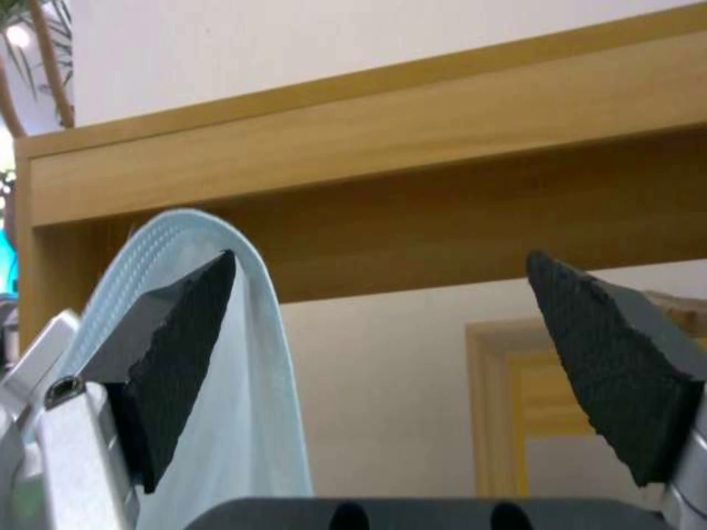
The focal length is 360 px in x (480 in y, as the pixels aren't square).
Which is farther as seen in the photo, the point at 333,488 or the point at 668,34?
the point at 333,488

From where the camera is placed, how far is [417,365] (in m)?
1.003

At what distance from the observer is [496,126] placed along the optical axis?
0.403 m

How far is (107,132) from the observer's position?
1.561 feet

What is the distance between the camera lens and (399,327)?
1011 millimetres

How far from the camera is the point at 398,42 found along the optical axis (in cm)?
105.6

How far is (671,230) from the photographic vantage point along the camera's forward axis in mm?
668

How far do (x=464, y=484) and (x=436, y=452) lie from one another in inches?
3.99

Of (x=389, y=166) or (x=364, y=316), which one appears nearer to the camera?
(x=389, y=166)

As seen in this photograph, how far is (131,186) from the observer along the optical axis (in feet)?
1.531

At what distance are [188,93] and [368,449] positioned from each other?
99.1cm

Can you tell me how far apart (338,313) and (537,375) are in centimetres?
62.0

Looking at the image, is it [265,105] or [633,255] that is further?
[633,255]

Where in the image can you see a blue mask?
(242, 412)

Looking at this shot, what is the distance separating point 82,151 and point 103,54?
0.925 metres

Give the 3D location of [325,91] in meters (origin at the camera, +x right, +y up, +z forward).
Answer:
(-0.037, 0.154, 0.431)

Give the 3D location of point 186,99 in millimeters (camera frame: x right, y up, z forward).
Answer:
(-540, 387, 1125)

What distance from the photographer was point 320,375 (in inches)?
40.68
